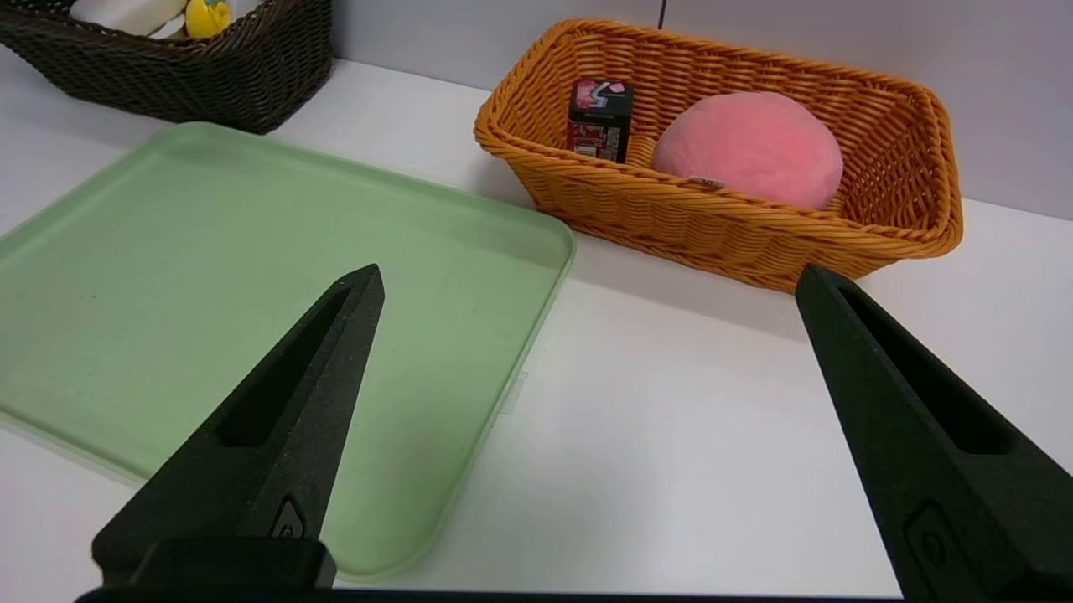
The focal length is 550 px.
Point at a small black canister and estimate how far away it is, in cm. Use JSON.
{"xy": [599, 117], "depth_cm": 34.6}
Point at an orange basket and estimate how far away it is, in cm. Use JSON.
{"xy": [914, 126], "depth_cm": 37.9}
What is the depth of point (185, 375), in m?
0.322
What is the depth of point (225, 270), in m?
0.376
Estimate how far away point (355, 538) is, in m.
0.263
